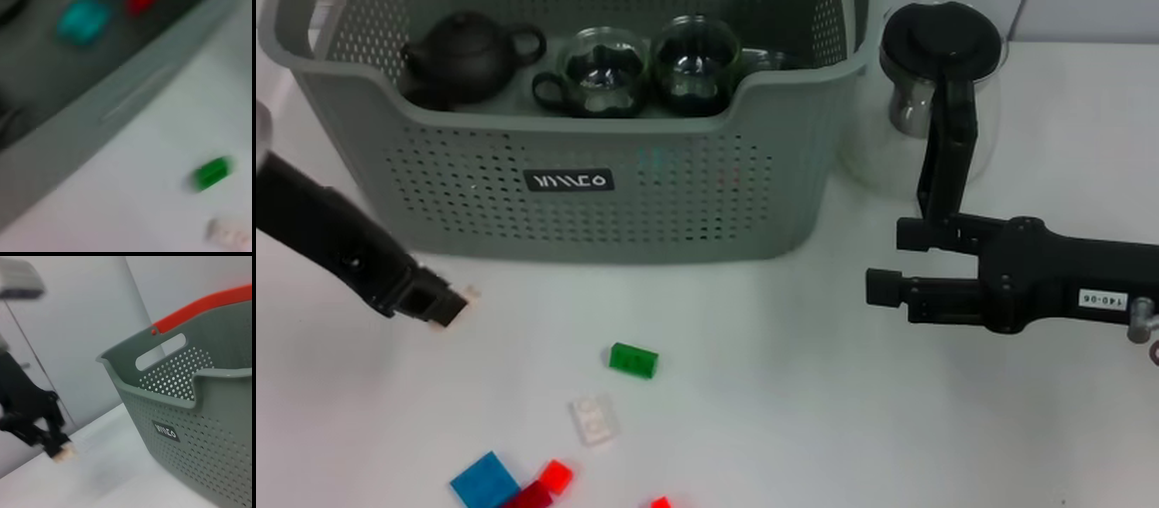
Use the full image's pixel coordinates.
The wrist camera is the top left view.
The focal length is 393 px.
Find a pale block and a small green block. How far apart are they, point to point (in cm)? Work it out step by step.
Pale block: pixel (229, 233), depth ≈ 31.3 cm
Small green block: pixel (213, 172), depth ≈ 31.9 cm
Offset in the image plane ≈ 4.8 cm
Depth offset = 31.9 - 31.3 = 0.6 cm
Distance = √(offset in the image plane² + depth offset²) = √(4.8² + 0.6²) = 4.8 cm
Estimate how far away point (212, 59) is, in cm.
36.4
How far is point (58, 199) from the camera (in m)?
0.294
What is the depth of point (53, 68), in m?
0.328
